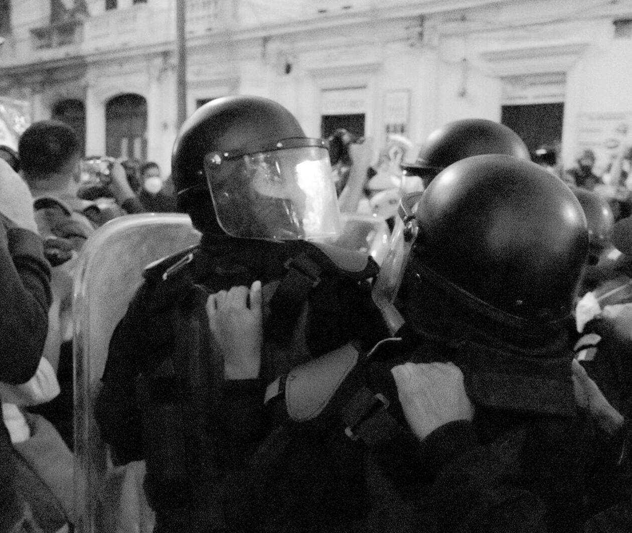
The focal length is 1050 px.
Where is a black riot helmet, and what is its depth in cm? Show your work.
Position in the image: (499, 242)
Endpoints: (418, 199), (578, 283)
Size in pixels = √((578 - 418)² + (283 - 199)²) = 181 px
True size ≈ 25.5 cm
Depth = focal length × true size / size in pixels = 1050 × 25.5 / 181 = 147.9 cm
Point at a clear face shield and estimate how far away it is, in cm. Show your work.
Position in the image: (275, 191)
Endpoints: (209, 184), (337, 198)
Size in pixels = √((337 - 209)² + (198 - 184)²) = 129 px
True size ≈ 21.8 cm
Depth = focal length × true size / size in pixels = 1050 × 21.8 / 129 = 177.4 cm
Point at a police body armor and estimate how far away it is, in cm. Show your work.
Position in the image: (195, 361)
Endpoints: (129, 460), (324, 245)
Size in pixels = √((324 - 129)² + (460 - 245)²) = 290 px
True size ≈ 44.2 cm
Depth = focal length × true size / size in pixels = 1050 × 44.2 / 290 = 160.0 cm
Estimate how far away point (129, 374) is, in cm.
171.5
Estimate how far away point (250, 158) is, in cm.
177.0
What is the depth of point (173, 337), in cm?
164.7
